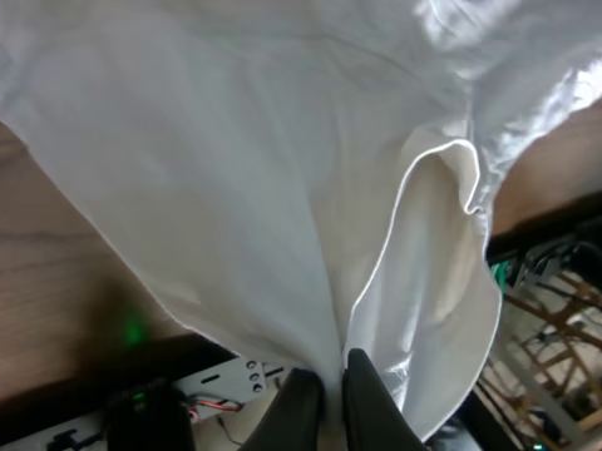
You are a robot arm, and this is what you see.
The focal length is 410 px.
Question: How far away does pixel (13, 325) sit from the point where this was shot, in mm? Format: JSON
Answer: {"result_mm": 279}

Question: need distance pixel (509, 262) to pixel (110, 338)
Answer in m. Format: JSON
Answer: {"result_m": 0.391}

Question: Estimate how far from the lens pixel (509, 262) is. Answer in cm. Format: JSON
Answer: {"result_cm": 43.0}

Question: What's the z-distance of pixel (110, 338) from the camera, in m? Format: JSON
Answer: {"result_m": 0.316}

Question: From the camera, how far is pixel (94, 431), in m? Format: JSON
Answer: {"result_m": 0.346}

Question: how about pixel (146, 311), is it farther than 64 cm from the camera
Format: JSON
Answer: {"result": false}

